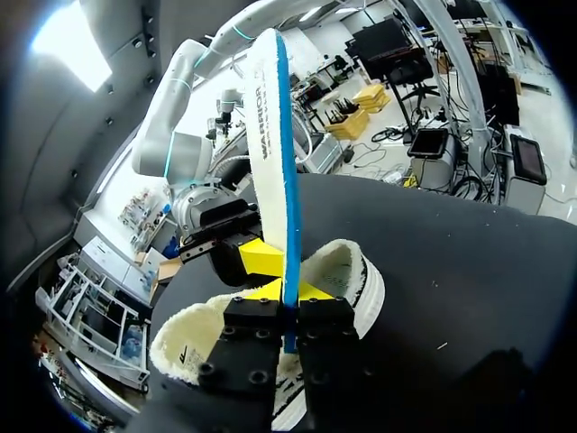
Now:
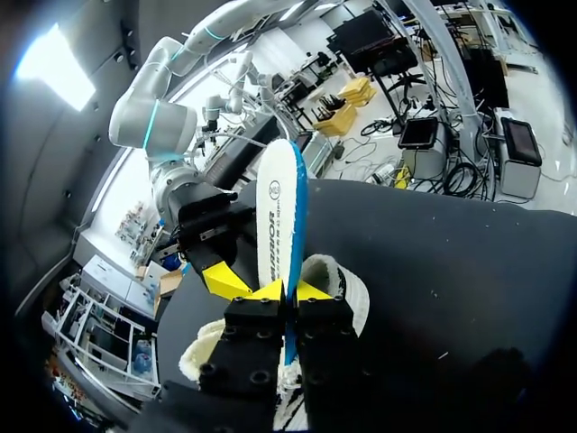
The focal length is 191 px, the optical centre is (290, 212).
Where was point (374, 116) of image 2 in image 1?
[386, 124]
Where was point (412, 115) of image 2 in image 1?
[423, 125]
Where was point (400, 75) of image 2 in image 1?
[415, 85]
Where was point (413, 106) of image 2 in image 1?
[425, 117]
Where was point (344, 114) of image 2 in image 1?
[357, 119]
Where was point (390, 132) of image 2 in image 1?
[401, 140]
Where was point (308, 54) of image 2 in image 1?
[326, 57]
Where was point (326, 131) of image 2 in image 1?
[338, 134]
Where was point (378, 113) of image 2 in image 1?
[390, 120]
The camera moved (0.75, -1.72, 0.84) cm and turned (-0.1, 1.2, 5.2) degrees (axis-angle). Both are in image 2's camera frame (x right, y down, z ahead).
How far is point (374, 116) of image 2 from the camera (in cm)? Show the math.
In image 1: (386, 124)
Lens distortion: too large to triangulate
Depth by eye ≈ 178.0 cm
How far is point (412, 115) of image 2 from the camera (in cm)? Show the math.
In image 1: (423, 125)
Lens distortion: too large to triangulate
Depth by eye ≈ 84.4 cm
